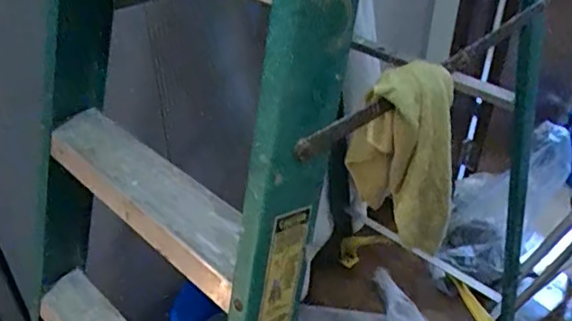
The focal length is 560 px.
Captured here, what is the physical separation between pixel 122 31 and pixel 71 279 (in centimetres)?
42.9

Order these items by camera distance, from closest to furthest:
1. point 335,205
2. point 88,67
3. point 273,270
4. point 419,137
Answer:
point 273,270, point 419,137, point 88,67, point 335,205

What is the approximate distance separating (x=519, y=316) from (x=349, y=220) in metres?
0.555

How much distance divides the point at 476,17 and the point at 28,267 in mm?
1233

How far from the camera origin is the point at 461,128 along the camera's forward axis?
1.721 meters

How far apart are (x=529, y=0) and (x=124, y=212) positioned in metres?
1.293

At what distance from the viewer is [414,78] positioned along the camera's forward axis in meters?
0.555

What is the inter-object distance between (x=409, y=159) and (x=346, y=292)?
4.004ft

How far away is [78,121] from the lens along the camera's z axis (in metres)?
0.840

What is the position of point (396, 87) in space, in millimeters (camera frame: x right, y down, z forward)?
(107, -71, 541)

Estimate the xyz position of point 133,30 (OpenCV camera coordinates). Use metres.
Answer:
(-0.221, -0.189, 0.809)

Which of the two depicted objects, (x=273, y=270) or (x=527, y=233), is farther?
(x=527, y=233)

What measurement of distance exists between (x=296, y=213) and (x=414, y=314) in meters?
1.151

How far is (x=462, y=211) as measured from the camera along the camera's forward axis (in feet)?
5.282

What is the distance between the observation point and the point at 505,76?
162.8 cm

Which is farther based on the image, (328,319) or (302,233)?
(328,319)

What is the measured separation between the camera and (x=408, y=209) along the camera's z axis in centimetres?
64.1

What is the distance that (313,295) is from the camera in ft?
5.747

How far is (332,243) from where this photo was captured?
5.377 feet

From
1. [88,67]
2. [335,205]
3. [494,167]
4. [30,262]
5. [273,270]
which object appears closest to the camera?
[273,270]

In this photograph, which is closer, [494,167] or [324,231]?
[324,231]

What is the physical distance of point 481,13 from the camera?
4.861ft

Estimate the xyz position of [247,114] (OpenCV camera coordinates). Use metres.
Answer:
(-0.074, -0.090, 1.081)
